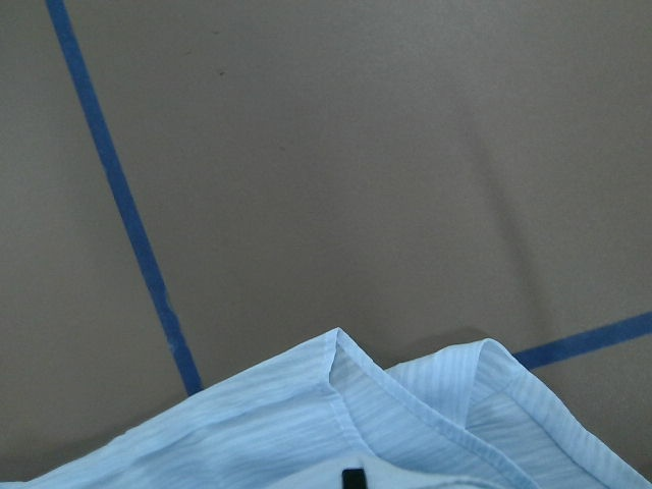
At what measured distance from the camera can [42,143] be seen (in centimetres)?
25.9

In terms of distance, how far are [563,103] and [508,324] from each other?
10.7cm

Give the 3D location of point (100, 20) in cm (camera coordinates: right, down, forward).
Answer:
(-12.2, -11.9, 25.2)

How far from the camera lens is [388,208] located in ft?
0.762

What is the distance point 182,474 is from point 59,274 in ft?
0.413

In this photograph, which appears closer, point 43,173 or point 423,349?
point 423,349

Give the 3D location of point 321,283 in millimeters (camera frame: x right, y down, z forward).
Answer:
(-3, 21, 237)

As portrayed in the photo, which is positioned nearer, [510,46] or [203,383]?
[510,46]

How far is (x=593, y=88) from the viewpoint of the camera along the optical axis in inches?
8.54

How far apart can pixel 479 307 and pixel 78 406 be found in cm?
22.0

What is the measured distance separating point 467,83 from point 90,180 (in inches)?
7.97

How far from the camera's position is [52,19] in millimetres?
256

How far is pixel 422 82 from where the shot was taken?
0.752 feet

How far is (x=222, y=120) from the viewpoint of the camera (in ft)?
0.801

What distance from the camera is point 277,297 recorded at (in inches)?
9.47

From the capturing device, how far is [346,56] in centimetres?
23.4

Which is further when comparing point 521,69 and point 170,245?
point 170,245

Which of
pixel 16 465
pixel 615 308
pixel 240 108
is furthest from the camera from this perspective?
pixel 16 465

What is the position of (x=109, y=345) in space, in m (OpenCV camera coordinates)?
(-0.118, 0.056, 0.255)

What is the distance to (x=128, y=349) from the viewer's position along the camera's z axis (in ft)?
0.831

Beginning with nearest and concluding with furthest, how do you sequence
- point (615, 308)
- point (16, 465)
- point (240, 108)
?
1. point (615, 308)
2. point (240, 108)
3. point (16, 465)

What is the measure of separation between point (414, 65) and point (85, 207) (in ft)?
0.617
